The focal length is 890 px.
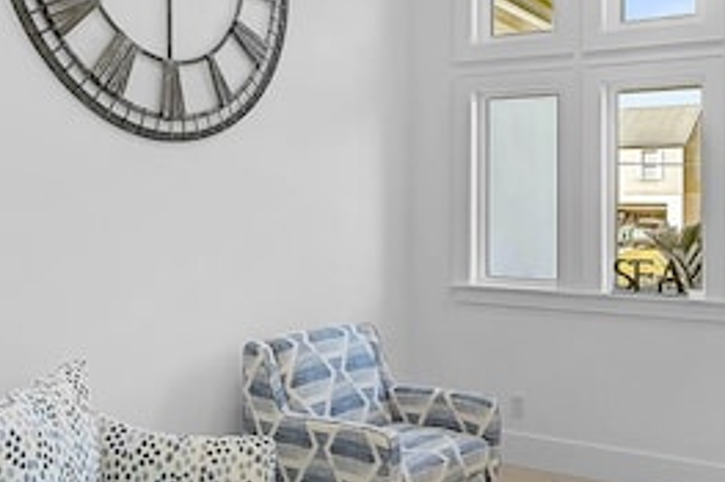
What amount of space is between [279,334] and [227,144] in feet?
2.85

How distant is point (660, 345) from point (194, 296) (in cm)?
216

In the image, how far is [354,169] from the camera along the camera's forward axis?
4.39 metres

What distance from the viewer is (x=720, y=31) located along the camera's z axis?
388 cm

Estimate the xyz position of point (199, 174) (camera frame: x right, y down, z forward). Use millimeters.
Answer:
(-628, -264, 3507)

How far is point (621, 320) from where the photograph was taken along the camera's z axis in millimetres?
4226

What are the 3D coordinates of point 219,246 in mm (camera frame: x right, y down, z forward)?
(-567, 17, 3604)

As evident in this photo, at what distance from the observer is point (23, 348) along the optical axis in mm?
2868

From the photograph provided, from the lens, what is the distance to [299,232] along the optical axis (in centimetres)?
404

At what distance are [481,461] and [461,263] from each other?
1426 millimetres

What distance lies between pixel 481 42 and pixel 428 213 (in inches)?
37.5

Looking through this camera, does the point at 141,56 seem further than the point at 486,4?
No

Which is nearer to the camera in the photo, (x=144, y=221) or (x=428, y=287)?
(x=144, y=221)

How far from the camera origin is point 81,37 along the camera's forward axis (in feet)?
9.86

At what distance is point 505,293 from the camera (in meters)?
4.54

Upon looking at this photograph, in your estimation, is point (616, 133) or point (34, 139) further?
point (616, 133)

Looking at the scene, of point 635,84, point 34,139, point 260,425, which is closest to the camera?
point 34,139

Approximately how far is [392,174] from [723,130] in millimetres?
1676

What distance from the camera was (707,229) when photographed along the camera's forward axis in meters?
3.98

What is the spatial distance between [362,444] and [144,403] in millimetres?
803

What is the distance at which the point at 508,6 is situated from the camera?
4.65m

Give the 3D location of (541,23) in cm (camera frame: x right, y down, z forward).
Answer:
(94, -114, 452)

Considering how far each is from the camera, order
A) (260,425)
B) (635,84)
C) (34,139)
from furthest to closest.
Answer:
(635,84)
(260,425)
(34,139)
